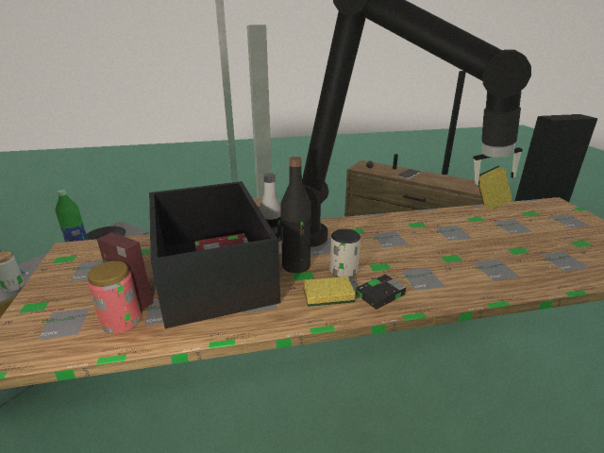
[request] Depth to the bottle at (295, 222), please.
[reply] Approximately 95.6 centimeters
[request] Tell me how far into the scene the spot at pixel (470, 234) sits, measured from the camera.
[reply] Approximately 121.5 centimeters
[request] What is the distance between the box at (380, 291) and the spot at pixel (217, 276), measured point to point?
[reply] Approximately 38.0 centimeters
[request] How much distance separates the camera from the box at (380, 291)?
[reply] Approximately 91.7 centimeters
[request] What's the distance to the sponge at (328, 291) from the camera position?
[reply] Approximately 91.3 centimeters
